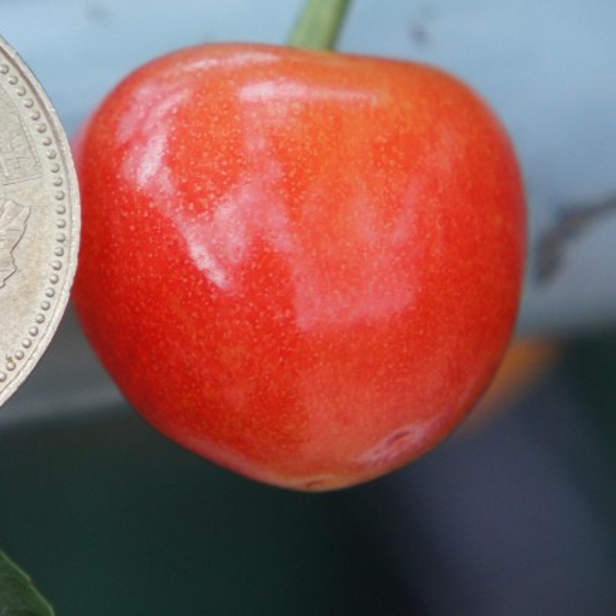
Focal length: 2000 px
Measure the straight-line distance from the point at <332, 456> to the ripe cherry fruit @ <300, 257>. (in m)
0.011 m
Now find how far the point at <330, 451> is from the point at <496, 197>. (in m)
0.017 m
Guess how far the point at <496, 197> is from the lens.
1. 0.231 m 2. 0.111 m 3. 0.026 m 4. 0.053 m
2.
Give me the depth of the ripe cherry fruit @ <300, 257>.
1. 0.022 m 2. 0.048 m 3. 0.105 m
3.
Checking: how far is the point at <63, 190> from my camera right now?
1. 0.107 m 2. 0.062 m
1.
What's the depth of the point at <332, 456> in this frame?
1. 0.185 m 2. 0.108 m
2.
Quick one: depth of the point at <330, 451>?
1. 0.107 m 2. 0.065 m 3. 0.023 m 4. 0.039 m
1.
